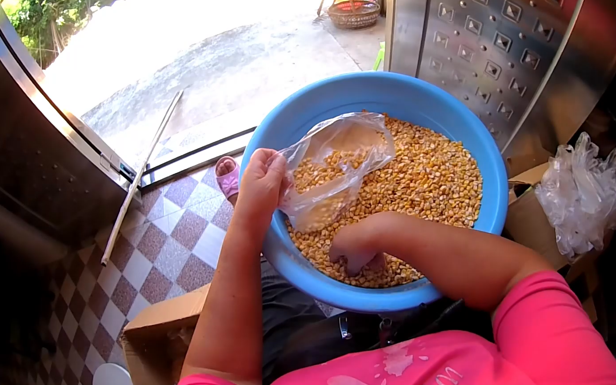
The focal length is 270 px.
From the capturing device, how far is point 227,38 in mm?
2116

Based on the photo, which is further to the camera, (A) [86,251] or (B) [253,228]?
(A) [86,251]

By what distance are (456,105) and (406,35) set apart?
1.388 ft

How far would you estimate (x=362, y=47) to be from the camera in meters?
1.69

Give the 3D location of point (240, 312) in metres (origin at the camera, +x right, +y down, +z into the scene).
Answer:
(-0.084, 0.146, 0.305)

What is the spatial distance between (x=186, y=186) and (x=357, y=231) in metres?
0.94

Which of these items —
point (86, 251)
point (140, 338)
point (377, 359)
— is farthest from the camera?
point (86, 251)

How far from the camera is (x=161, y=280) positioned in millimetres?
902

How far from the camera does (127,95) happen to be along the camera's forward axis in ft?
6.58

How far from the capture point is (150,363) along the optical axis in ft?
1.81

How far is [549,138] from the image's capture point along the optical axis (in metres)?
0.56

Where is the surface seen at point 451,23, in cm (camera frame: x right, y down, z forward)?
(39.1, -46.6, 56.8)

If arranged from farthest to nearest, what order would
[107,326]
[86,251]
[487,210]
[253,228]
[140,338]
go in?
[86,251] > [107,326] > [140,338] > [487,210] > [253,228]

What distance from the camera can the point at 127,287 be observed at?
0.89 m

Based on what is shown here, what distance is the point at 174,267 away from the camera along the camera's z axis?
921 millimetres

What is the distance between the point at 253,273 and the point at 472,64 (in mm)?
761

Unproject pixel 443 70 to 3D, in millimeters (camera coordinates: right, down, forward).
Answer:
(422, -383, 718)

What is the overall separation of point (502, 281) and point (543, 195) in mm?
289

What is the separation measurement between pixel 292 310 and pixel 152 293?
66.6 centimetres

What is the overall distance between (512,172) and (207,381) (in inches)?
30.19

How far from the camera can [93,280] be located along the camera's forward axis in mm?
903

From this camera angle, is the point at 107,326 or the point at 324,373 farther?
the point at 107,326
